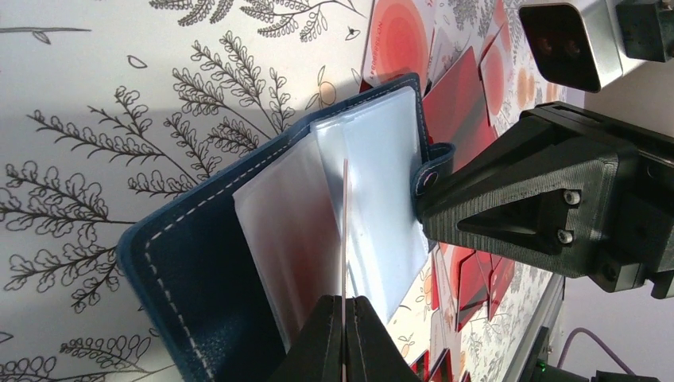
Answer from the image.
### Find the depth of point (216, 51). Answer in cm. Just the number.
10

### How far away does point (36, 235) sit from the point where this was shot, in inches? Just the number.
3

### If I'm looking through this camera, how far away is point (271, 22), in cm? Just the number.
11

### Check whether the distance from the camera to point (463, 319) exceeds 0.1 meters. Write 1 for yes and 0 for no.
1

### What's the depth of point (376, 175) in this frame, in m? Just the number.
0.15

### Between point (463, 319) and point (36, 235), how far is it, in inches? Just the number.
10

